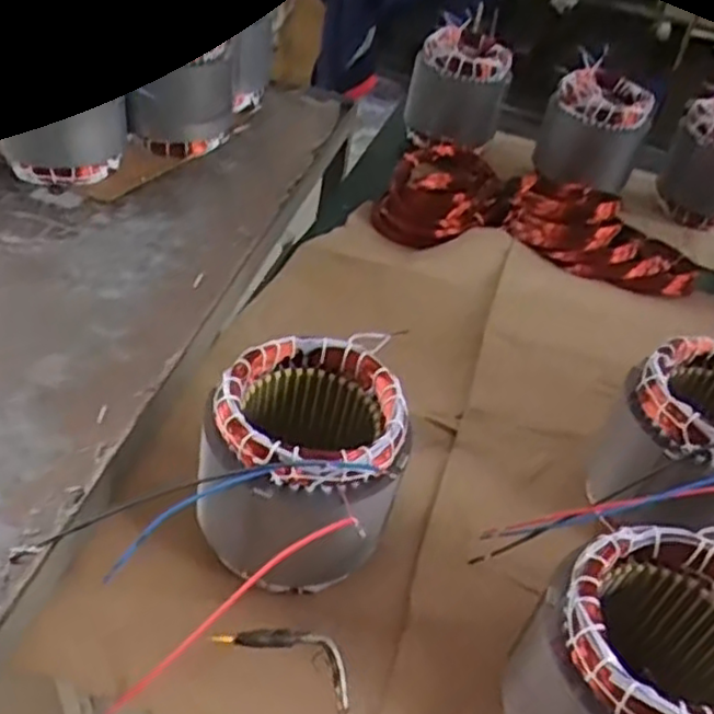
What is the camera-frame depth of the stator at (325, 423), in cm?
59.6
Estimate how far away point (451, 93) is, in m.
1.13
